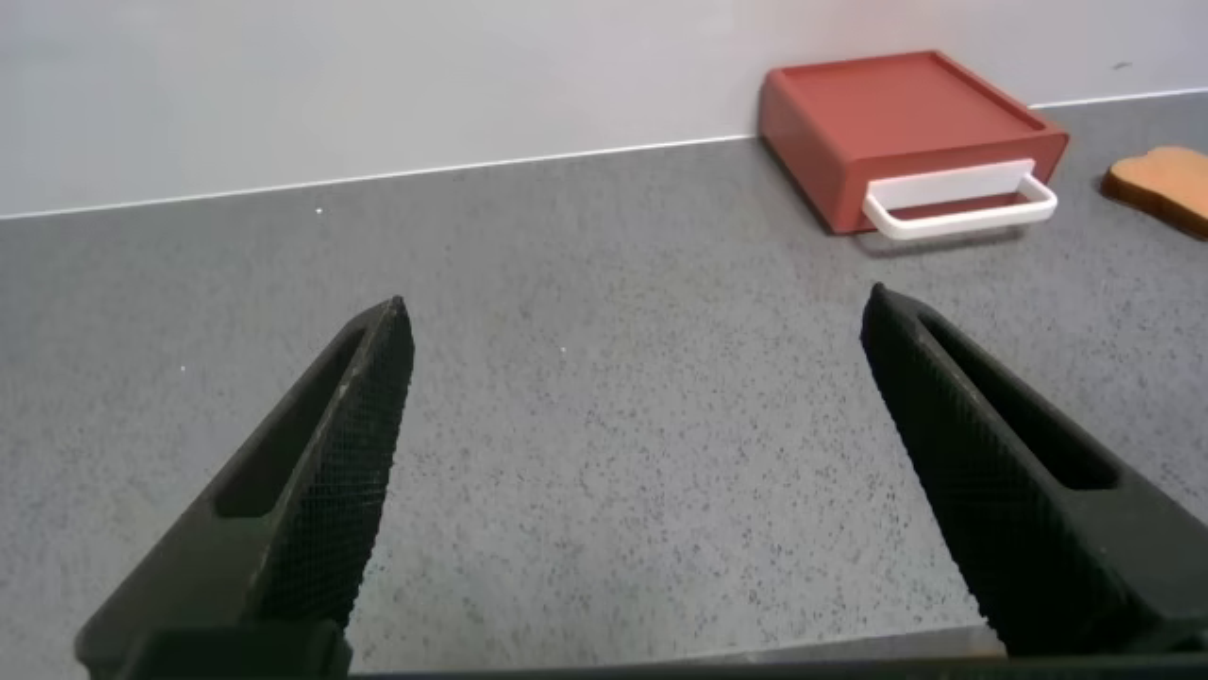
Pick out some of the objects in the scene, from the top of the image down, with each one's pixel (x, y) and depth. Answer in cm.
red box: [838, 129], 56.6 cm
brown bread slice: [1167, 184], 54.3 cm

